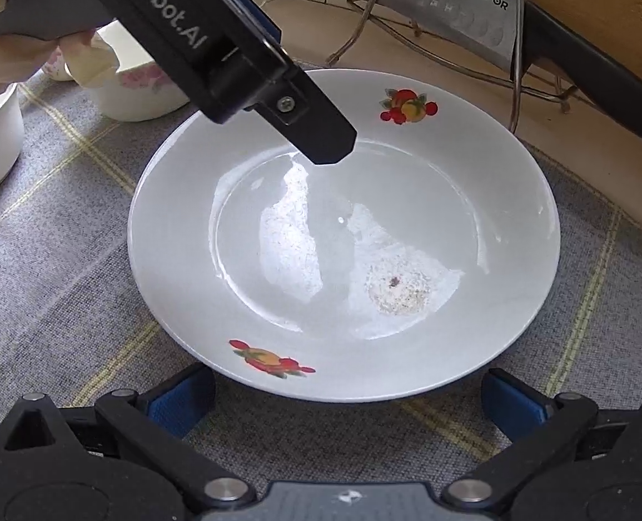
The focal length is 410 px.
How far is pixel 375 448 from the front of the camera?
0.447ft

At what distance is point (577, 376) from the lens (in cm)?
14.5

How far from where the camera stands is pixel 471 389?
0.146 meters

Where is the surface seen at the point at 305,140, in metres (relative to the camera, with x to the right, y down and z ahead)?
(-0.005, -0.035, 0.119)

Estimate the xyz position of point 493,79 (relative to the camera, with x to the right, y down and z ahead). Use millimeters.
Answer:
(99, -107, 211)

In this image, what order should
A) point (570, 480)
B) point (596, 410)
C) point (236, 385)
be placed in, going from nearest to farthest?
point (570, 480) < point (596, 410) < point (236, 385)

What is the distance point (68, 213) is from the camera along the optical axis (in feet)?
0.682

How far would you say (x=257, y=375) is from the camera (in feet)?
0.396

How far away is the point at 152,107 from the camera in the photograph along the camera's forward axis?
232 mm

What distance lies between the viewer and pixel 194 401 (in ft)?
0.408

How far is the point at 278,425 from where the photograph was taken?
0.467ft

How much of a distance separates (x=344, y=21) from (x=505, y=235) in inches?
10.87

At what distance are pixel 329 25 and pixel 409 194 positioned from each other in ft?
0.743

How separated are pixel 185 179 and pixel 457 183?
0.132m

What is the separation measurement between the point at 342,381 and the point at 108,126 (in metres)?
0.244

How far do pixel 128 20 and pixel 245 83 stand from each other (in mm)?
32

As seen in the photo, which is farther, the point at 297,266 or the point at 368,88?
the point at 368,88

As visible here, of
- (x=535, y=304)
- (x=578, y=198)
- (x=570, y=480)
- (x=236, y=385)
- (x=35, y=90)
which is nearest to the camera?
(x=570, y=480)

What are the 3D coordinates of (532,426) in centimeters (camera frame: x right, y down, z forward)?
(5.4, 4.3, 9.1)

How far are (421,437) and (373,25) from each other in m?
0.334

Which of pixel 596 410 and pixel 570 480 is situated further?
pixel 596 410

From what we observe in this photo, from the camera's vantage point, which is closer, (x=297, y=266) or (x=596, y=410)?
(x=596, y=410)

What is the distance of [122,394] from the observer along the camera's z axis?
9.1cm
